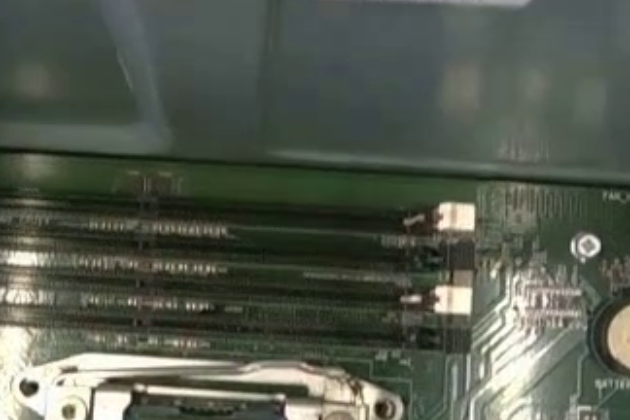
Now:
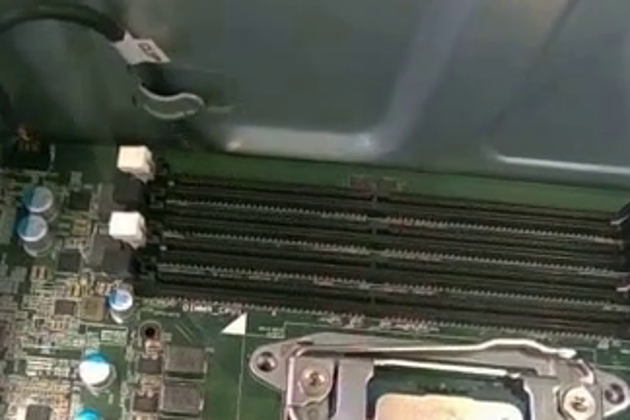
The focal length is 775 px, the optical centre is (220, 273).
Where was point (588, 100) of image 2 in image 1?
[346, 119]
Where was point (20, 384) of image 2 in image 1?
out of view
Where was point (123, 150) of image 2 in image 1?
out of view
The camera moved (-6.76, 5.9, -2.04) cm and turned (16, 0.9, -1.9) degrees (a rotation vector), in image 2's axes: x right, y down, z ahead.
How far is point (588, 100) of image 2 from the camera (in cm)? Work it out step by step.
Same point in image 1: (346, 119)
Lens distortion: small
Without the rotation = (346, 119) rotated by (-16, -0.9, 1.9) degrees = (333, 342)
Shift in x = 333 − 588 = -255 px
Pixels from centre = 333 − 220 = 113 px
Depth = (focal length × move right − pixels from centre × move ahead) ÷ shift = (775 × (-6.76) − 113 × (-2.04)) ÷ (-255) = (-5239 − (-230.52)) ÷ (-255) = -5008.48 ÷ (-255) = 19.6 cm
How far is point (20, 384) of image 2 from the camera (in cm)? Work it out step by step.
Same point in image 1: out of view, so can't triangulate
Depth ≈ 20.4 cm
